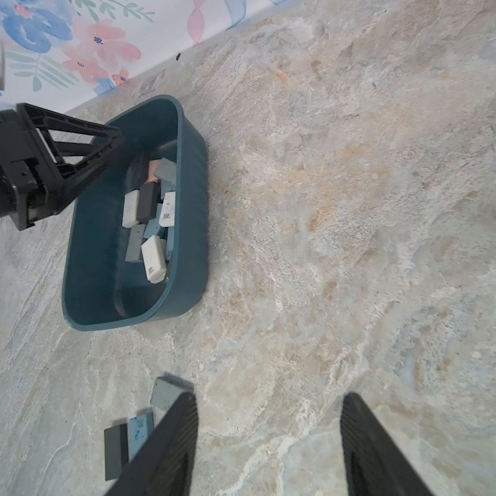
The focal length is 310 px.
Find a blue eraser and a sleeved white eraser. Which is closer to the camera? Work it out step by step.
Blue eraser: pixel (142, 422), depth ≈ 31.5 cm
Sleeved white eraser: pixel (130, 203), depth ≈ 41.5 cm
Comparison: 31.5 < 41.5
Answer: blue eraser
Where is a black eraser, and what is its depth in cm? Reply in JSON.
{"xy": [118, 433], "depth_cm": 32.5}
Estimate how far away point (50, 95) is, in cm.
59.6
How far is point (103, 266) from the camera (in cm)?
38.4
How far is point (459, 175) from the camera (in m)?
0.26
